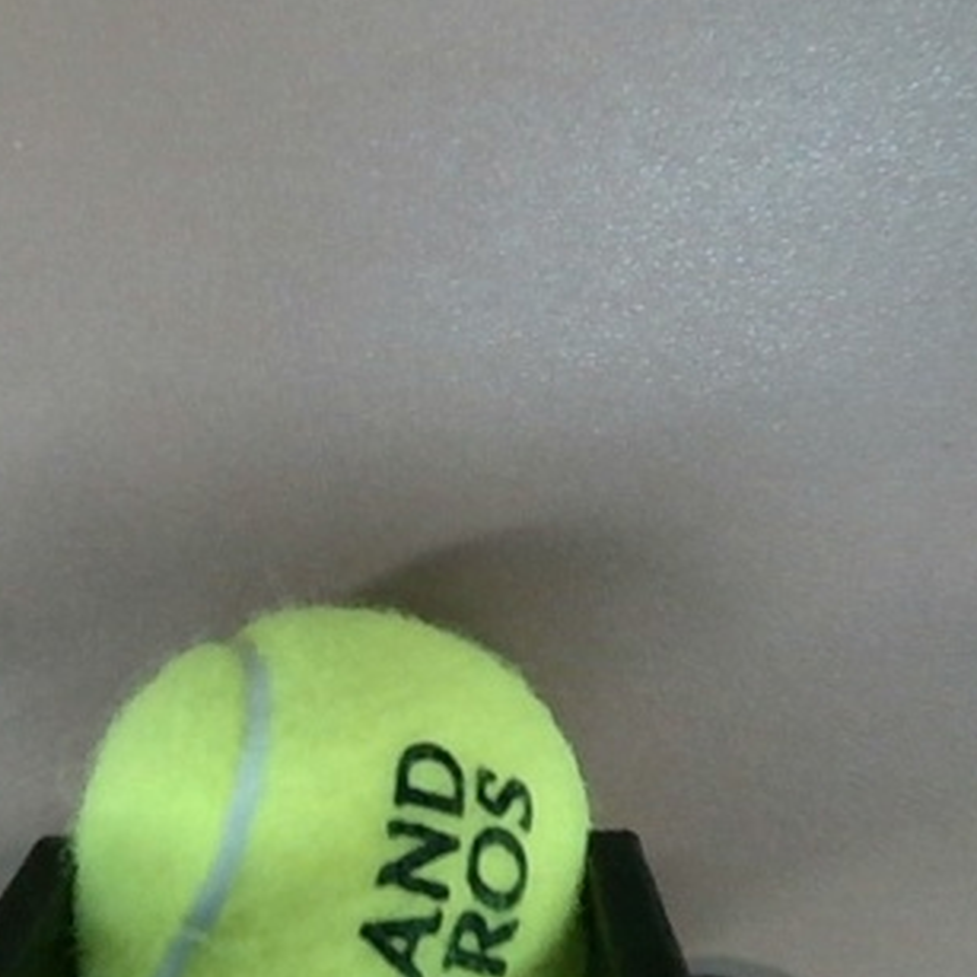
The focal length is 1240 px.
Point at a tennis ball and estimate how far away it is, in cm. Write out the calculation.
Location: (329, 832)
Edges: (77, 900), (577, 900)
Size in the image = 577 − 77 = 500 px
Real size ≈ 5.8 cm
Distance = focal length × real size / size in the image = 1240 × 5.8 / 500 = 14.4 cm
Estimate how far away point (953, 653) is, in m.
0.177
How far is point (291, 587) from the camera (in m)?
0.184
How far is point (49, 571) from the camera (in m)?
0.186
